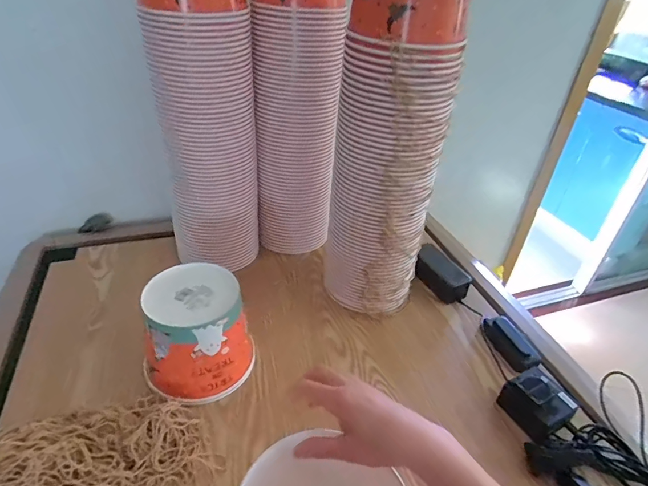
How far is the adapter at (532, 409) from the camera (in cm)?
60.3
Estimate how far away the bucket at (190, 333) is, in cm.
60.6
